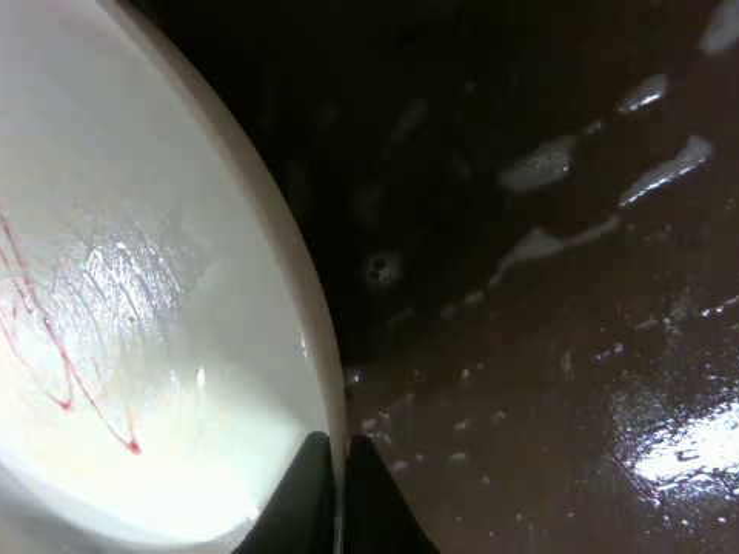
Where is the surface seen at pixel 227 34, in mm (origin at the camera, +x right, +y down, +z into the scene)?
(-25, -43, 86)

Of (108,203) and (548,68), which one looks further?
(108,203)

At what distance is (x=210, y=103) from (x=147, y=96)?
13 mm

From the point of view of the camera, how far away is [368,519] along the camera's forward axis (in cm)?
6.2

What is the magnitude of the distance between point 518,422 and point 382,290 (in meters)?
0.037

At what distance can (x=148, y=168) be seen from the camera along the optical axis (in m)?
0.095

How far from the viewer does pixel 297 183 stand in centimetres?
9.2

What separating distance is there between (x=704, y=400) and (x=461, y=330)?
0.041 m

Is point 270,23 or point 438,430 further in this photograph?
point 438,430

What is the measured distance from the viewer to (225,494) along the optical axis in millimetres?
124

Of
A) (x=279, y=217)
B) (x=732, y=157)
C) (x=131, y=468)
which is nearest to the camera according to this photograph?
(x=732, y=157)

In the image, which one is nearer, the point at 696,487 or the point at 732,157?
the point at 732,157

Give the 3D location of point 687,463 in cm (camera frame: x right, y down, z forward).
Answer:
(5.7, 3.3, 9.2)

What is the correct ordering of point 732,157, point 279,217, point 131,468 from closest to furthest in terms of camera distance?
point 732,157 < point 279,217 < point 131,468

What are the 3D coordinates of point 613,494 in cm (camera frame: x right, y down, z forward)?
(4.7, 4.2, 9.9)

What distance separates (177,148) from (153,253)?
0.081 feet

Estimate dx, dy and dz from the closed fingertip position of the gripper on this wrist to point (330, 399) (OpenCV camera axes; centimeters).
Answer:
(-0.2, -1.0, 0.6)

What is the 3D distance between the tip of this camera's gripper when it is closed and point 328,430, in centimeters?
0.6

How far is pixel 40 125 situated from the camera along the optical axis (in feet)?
0.327

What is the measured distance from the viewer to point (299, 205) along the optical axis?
94mm

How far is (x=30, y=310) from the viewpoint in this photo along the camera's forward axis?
4.90 inches

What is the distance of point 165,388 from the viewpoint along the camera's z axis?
0.118m

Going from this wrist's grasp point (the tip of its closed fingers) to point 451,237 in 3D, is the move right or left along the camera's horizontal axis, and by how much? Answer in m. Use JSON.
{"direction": "right", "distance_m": 0.021}

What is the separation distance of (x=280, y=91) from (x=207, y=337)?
0.177 ft

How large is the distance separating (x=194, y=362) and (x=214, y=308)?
17 mm

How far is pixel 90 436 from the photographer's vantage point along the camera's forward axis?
0.136 meters

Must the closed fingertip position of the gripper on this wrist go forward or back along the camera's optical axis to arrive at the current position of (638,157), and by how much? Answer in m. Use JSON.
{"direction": "back", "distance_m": 0.019}
